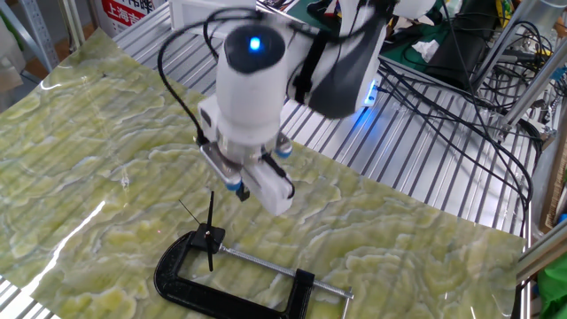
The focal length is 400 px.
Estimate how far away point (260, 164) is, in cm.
58.2
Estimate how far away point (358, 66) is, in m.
0.501
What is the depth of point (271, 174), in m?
0.571
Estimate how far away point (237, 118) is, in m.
0.489
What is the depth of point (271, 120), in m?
0.504
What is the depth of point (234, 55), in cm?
44.6
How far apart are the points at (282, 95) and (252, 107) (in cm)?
4.1
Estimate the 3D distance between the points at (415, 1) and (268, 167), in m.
0.533
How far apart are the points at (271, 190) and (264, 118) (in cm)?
11.8
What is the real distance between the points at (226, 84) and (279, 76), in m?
0.062
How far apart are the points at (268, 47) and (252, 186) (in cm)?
23.6
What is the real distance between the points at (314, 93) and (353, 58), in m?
0.066
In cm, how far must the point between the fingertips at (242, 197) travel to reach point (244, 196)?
2.4
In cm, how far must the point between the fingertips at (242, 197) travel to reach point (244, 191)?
4.9
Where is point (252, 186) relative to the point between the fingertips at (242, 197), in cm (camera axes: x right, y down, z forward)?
2.7, -2.7, -11.5
